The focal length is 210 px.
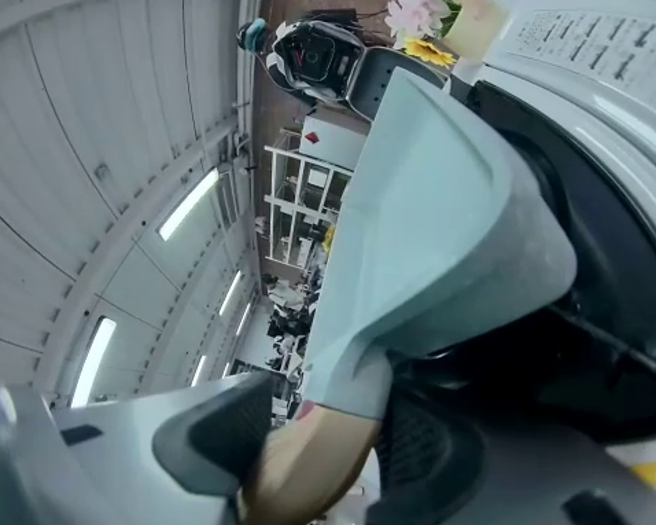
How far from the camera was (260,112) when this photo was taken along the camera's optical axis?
297.8 cm

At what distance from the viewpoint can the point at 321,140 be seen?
104.18 inches

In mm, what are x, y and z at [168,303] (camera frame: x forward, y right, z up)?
(2955, -2732, -663)

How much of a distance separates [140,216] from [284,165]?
2391 mm

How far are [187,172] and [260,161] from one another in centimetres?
153.3

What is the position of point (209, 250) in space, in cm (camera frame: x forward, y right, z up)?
(390.7, -243.9, 26.4)

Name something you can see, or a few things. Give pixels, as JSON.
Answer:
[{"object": "pale teal rectangular frying pan", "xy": [426, 195]}]

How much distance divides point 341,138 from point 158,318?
12.850ft

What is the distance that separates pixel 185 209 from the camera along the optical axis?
2.256 metres

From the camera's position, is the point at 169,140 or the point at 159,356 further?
the point at 159,356

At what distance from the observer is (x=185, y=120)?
2106 millimetres

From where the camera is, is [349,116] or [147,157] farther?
[349,116]

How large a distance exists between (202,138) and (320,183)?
1.873m

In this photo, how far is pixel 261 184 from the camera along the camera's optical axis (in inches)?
164.24

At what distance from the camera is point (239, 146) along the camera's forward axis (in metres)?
3.153

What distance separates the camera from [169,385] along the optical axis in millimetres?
3268

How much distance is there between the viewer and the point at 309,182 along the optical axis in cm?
317.0

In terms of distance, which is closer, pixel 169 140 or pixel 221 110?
pixel 169 140
